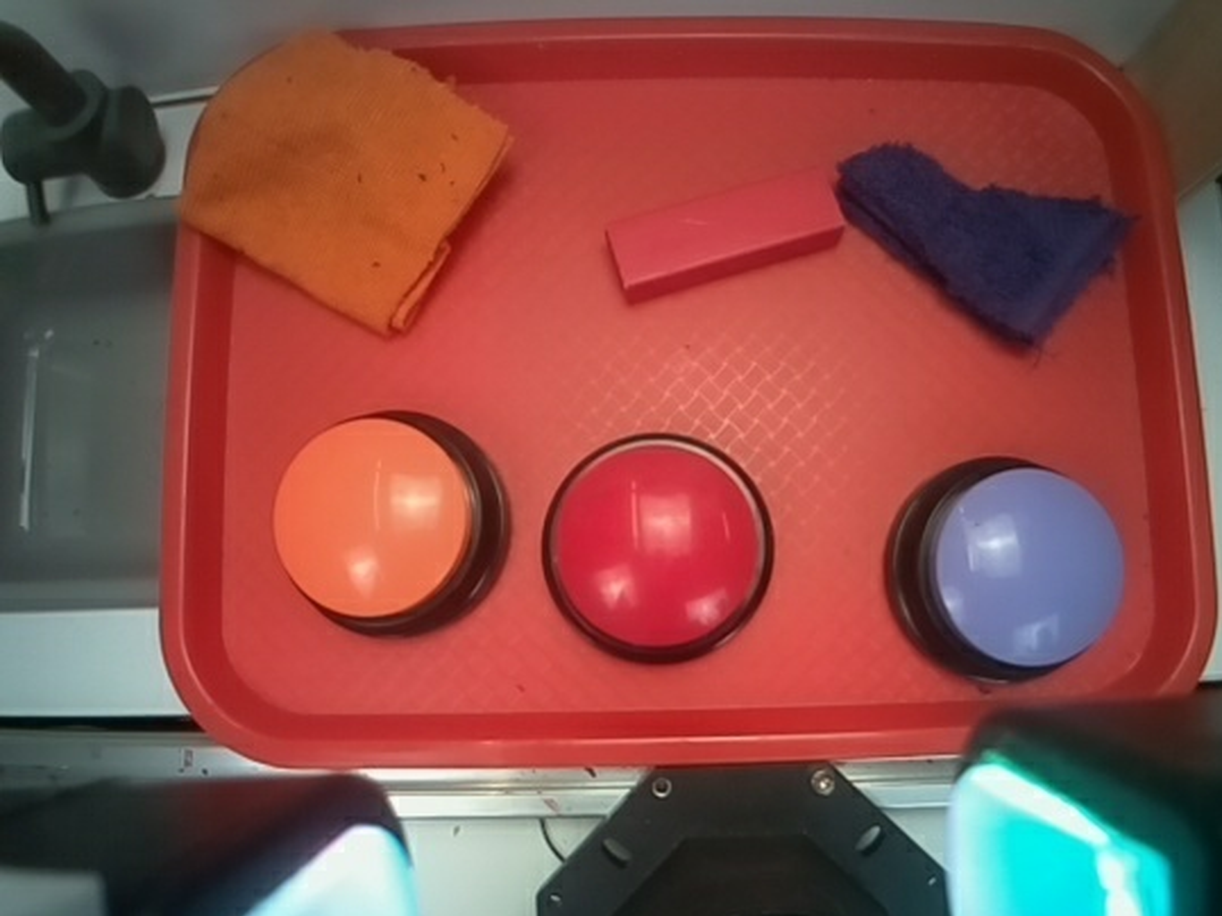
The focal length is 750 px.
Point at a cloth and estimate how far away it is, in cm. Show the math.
Pixel: (341, 164)
Endpoints: (277, 272), (396, 58)
Span in the image = sqrt((396 - 277)^2 + (272 - 58)^2) = 245 px
Real span: about 9.5 cm
Depth = focal length * real span / span in the image = 750 * 9.5 / 245 = 29.1 cm
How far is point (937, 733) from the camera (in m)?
0.275
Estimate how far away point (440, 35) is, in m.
0.291
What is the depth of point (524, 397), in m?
0.291
